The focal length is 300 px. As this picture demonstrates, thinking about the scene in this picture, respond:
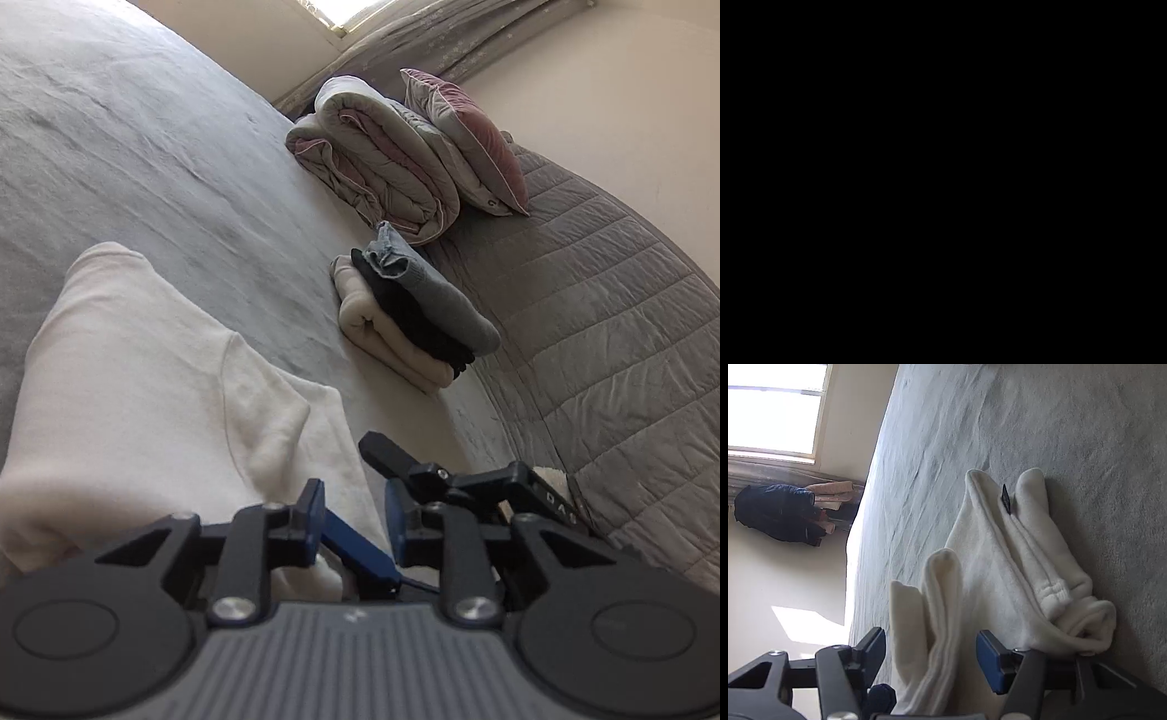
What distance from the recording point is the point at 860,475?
2.778 meters

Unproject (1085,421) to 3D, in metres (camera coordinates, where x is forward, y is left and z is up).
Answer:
(0.148, -0.081, 0.071)

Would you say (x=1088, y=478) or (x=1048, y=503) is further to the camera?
(x=1048, y=503)

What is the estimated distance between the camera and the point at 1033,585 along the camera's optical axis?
4.60 inches

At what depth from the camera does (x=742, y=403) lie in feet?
6.894

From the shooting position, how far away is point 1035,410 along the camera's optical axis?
20.0 cm

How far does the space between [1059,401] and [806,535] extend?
2769mm

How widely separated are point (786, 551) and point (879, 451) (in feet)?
5.792

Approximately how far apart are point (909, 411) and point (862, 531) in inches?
31.82

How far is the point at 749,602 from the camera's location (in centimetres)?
200.6

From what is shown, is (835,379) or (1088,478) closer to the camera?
(1088,478)

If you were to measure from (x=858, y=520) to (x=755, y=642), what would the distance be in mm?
1249

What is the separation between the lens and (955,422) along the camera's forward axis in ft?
1.205

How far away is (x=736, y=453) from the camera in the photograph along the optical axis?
7.637ft

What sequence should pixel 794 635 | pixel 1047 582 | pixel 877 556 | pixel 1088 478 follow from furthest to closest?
pixel 794 635 → pixel 877 556 → pixel 1088 478 → pixel 1047 582

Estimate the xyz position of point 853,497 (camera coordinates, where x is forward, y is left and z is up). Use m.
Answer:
(2.817, 0.923, 0.447)

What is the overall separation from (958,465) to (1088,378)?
0.694 feet

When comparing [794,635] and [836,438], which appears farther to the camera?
[836,438]

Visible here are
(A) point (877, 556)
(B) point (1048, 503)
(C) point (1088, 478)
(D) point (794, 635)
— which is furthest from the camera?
(D) point (794, 635)

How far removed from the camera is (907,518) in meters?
0.537

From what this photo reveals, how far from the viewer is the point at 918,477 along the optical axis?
519mm

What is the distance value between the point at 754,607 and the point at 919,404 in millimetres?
2210

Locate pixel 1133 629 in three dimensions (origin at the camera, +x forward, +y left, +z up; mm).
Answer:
(103, -80, -35)
